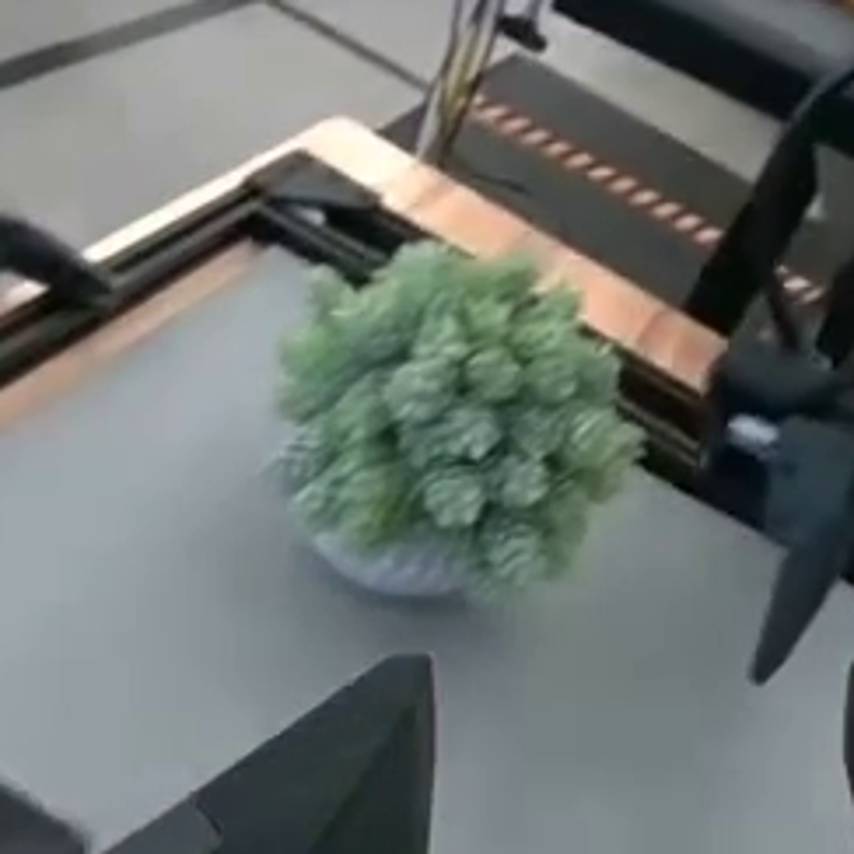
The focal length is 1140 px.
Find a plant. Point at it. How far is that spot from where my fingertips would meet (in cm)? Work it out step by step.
Where the fingertips would meet: pixel (647, 706), depth: about 11.0 cm
Plant: pixel (467, 446), depth: about 39.4 cm
Forward = object depth - fingertip depth = 39.4 - 11.0 = 28.4 cm
Right of the fingertips: about -3.6 cm
Down from the fingertips: about -4.0 cm
Distance = sqrt(forward^2 + right^2 + down^2) = sqrt(28.4^2 + (-3.6)^2 + (-4.0)^2) = 28.9 cm
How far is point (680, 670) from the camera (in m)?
0.518
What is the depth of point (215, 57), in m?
2.469
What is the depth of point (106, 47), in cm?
231.7
